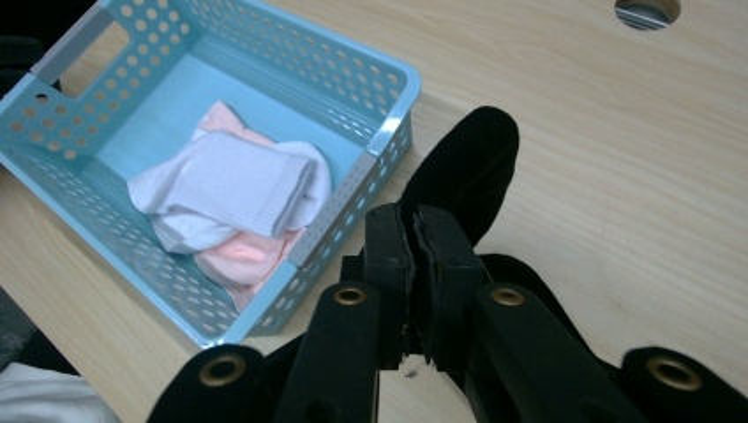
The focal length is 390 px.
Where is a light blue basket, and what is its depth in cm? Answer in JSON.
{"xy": [314, 89], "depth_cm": 34.6}
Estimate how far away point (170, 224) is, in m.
0.313
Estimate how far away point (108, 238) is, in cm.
25.7
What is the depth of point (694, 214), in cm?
26.5
